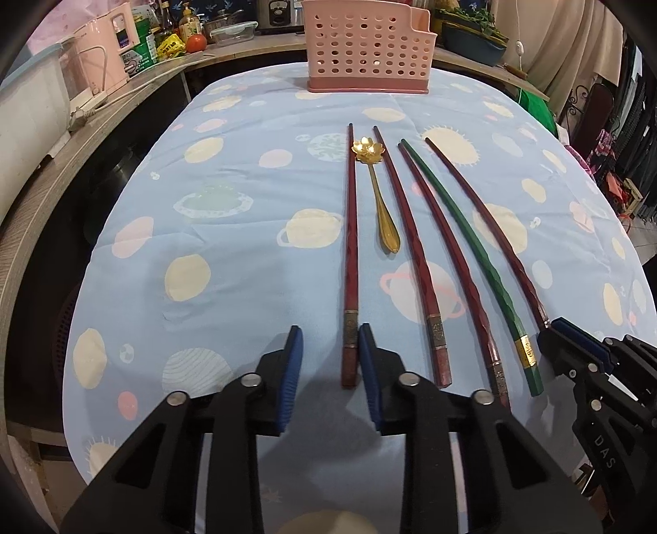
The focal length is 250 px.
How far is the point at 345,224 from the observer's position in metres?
0.164

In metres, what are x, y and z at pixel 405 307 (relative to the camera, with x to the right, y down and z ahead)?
(0.042, 0.023, 0.134)

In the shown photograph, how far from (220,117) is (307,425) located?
33.9cm

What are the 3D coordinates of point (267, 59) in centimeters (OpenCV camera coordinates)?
(-14.8, -49.5, 44.2)

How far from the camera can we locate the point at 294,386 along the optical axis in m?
0.092

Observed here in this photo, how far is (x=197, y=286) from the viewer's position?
142 millimetres

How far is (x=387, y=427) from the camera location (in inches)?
2.52

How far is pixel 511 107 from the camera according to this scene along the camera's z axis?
32.7cm

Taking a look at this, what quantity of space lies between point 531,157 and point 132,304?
43.7 centimetres

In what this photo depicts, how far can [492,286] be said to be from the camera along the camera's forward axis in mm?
138

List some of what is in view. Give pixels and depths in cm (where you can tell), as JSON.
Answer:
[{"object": "gold flower-bowl spoon", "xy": [380, 196], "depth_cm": 17.7}, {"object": "blue tablecloth", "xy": [246, 173], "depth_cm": 19.5}, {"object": "pink perforated utensil holder", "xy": [369, 44]}, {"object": "pink appliance", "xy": [106, 54]}, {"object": "tomato", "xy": [196, 41]}]

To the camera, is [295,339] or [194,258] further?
[194,258]

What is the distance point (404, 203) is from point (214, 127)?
0.239 metres

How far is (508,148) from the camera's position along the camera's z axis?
0.225 m

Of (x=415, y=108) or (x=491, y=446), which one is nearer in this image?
(x=491, y=446)

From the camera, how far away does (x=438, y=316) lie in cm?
12.8

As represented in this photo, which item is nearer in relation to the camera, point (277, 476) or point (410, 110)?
point (277, 476)

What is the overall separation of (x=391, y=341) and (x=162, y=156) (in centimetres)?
29.8
